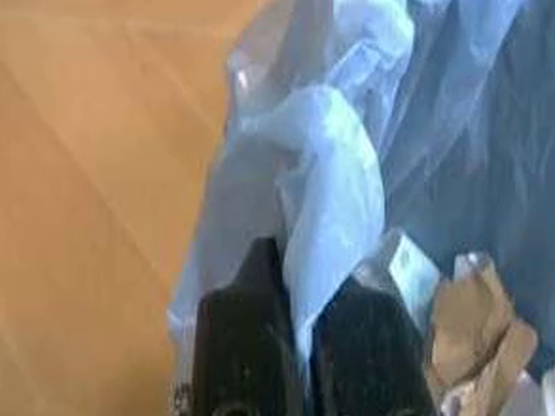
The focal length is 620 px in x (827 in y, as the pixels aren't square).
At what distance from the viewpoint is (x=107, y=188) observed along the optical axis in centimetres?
63.6

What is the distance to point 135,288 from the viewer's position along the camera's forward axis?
579 millimetres

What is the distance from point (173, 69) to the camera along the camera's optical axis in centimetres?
73.3

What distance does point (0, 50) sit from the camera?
725 mm

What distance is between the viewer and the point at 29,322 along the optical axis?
54.9 centimetres

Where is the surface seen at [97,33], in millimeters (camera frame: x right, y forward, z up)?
(-221, 755, 159)

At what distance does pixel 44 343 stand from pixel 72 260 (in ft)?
0.237

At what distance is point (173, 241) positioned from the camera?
0.608m

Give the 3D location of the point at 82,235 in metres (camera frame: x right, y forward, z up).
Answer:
(-0.195, 0.604, -0.021)

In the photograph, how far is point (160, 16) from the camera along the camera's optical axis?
30.65 inches

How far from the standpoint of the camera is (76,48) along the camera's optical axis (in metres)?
0.738

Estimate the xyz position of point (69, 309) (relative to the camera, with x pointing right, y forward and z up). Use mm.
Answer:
(-195, 561, -71)

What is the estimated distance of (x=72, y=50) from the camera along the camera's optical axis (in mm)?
736
